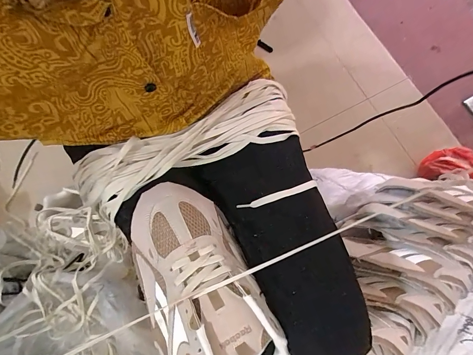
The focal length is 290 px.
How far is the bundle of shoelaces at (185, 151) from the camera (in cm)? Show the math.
Edges: (79, 196), (287, 99)
True span ≈ 30.0 cm
Apparent span = √((287 − 79)² + (196 − 99)²) = 230 px
Distance = focal length × true span / apparent span = 290 × 30.0 / 230 = 37.8 cm
